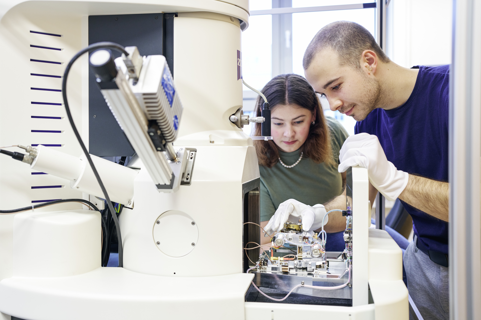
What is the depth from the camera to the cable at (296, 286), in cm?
113.5
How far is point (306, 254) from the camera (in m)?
1.147
